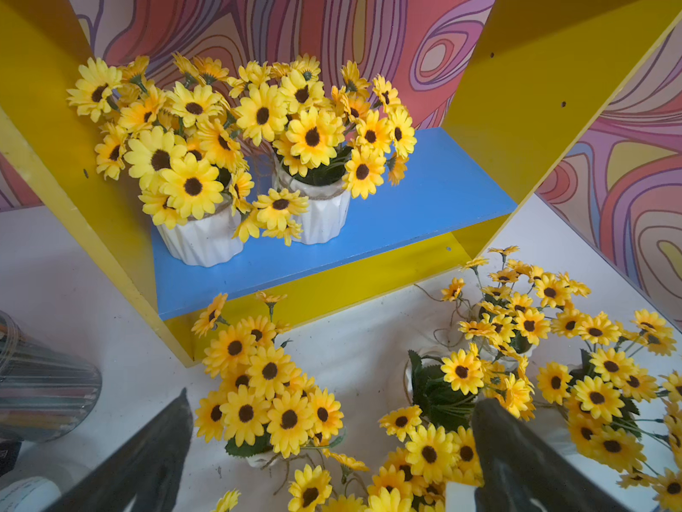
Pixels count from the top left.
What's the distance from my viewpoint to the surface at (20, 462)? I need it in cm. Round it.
That's 30cm.
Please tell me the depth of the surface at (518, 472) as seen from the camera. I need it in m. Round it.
Estimated at 0.08m.
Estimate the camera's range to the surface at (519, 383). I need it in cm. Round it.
The surface at (519, 383) sits about 26cm away.
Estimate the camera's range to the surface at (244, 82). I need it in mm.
It's about 252mm away.
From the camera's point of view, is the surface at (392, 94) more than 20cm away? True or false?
true
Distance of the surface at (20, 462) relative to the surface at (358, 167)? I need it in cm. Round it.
The distance is about 46cm.
